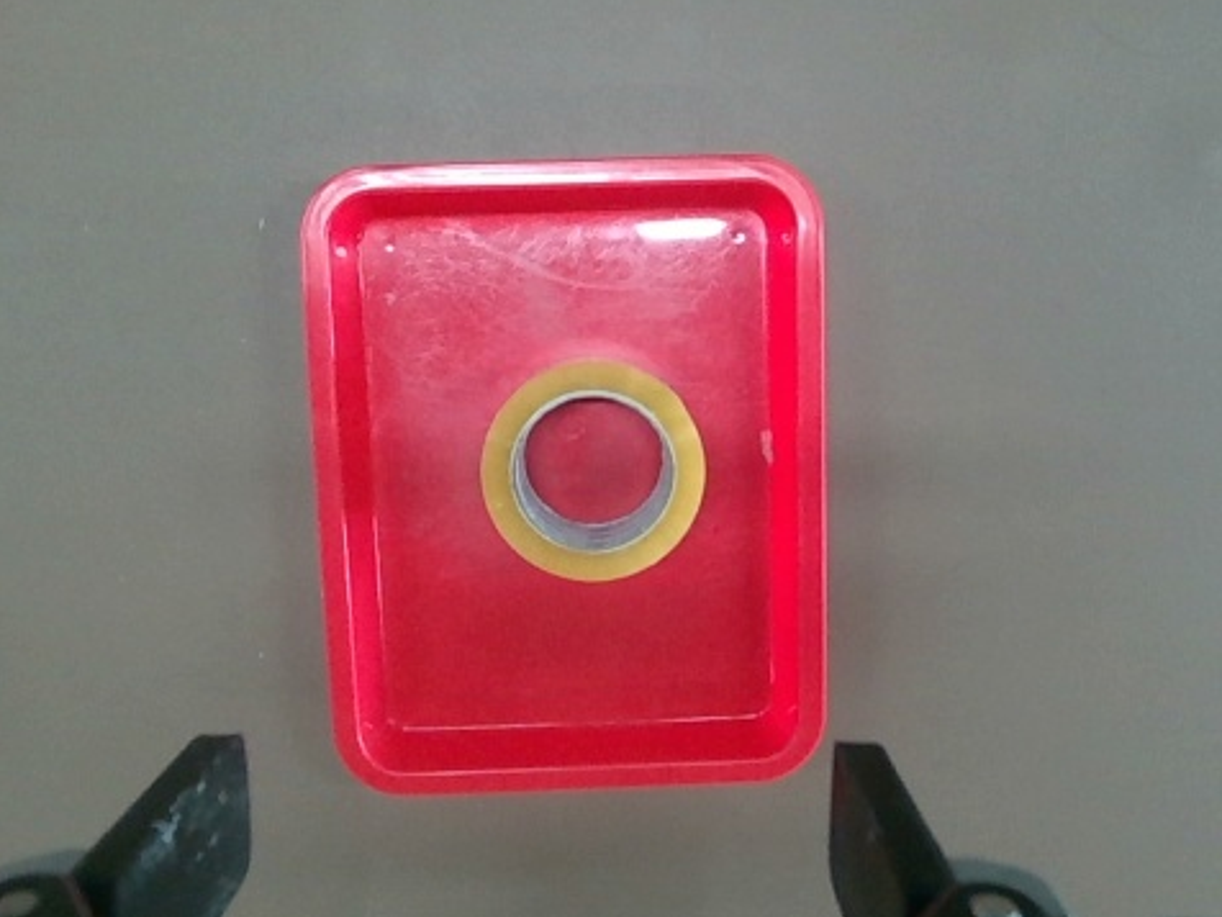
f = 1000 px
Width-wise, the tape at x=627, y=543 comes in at 11.3cm.
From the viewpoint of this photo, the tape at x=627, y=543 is 50.5cm away.
